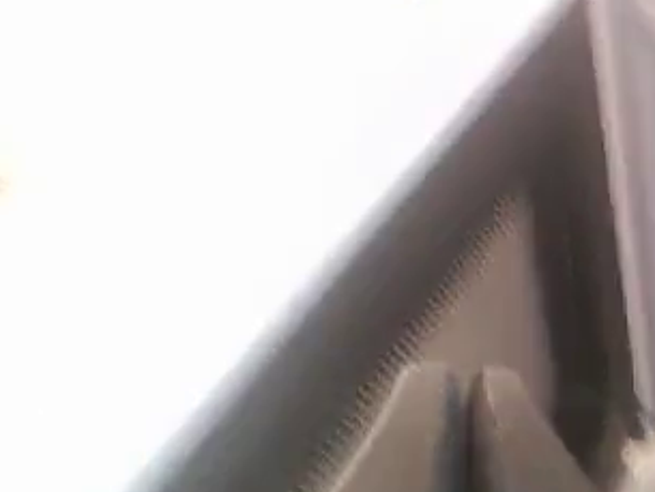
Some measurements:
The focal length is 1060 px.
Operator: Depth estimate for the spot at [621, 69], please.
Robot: Roughly 40 cm.
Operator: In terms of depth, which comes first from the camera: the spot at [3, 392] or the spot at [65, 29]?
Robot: The spot at [3, 392].
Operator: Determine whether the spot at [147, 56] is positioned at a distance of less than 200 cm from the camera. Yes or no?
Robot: Yes.
